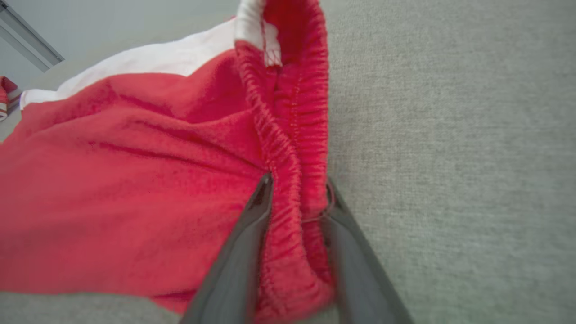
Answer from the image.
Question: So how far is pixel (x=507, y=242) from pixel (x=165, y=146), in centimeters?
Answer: Around 13.8 cm.

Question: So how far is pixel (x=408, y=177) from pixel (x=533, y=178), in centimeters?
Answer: Around 4.1 cm.

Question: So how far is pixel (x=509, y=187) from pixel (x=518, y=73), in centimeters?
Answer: Around 6.3 cm.

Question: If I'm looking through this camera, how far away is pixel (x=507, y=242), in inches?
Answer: Around 2.6 in.

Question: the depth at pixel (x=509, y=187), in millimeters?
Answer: Around 75 mm.

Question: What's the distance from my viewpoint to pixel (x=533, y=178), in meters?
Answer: Around 0.074 m.

